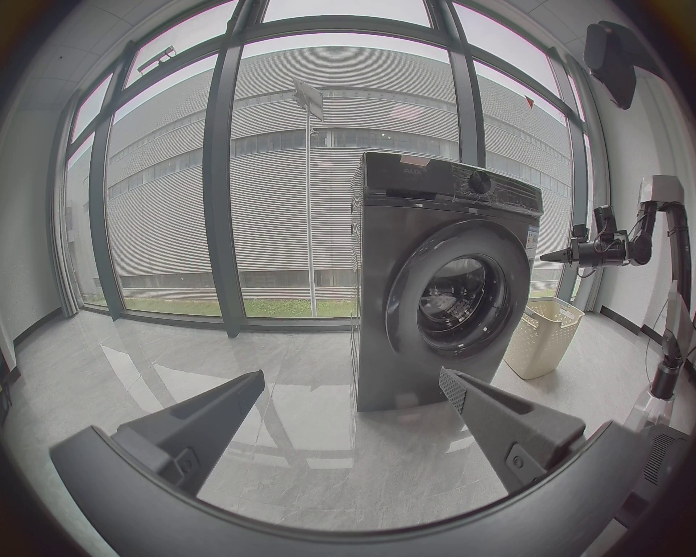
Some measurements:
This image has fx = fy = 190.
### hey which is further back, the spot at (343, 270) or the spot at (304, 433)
For the spot at (343, 270) versus the spot at (304, 433), the deeper object is the spot at (343, 270).

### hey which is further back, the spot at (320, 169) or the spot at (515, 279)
For the spot at (320, 169) versus the spot at (515, 279), the deeper object is the spot at (320, 169).

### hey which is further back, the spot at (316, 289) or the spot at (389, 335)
For the spot at (316, 289) versus the spot at (389, 335), the deeper object is the spot at (316, 289).

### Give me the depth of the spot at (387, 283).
The spot at (387, 283) lies at roughly 451 millimetres from the camera.

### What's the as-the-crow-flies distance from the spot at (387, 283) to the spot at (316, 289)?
Measured in 3D, the distance from the spot at (387, 283) to the spot at (316, 289) is 753 millimetres.

